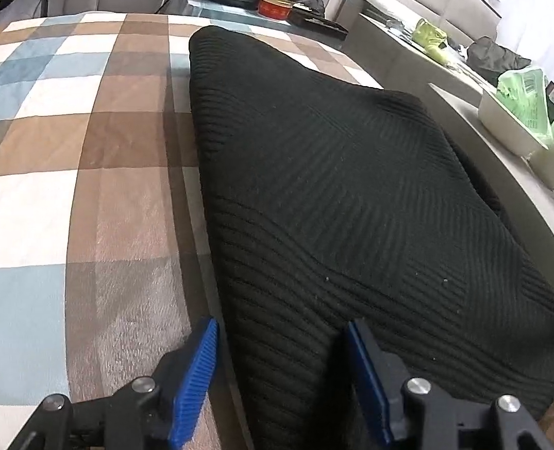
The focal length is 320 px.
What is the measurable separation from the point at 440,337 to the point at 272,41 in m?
0.437

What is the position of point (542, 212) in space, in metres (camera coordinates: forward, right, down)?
(0.250, 0.282, -0.018)

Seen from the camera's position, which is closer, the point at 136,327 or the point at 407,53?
the point at 136,327

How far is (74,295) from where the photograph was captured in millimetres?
117

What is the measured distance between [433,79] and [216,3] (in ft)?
2.409

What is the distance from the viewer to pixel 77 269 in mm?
125

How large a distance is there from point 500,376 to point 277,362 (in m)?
0.122

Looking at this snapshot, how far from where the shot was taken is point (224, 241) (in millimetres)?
130

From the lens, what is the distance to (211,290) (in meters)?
0.144

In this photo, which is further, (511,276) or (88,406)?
(511,276)

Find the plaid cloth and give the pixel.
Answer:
(8, 150)

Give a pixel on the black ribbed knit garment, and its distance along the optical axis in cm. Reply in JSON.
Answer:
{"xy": [343, 207], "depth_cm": 16.1}

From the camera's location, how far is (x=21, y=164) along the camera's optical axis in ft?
0.482

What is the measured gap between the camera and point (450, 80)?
66.4 centimetres

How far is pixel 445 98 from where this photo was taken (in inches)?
14.14

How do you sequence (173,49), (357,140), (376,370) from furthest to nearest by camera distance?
(173,49), (357,140), (376,370)

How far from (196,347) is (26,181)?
0.474 feet

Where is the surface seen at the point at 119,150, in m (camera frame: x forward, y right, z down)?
(0.180, -0.099, -0.048)

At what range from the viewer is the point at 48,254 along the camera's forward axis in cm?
12.3
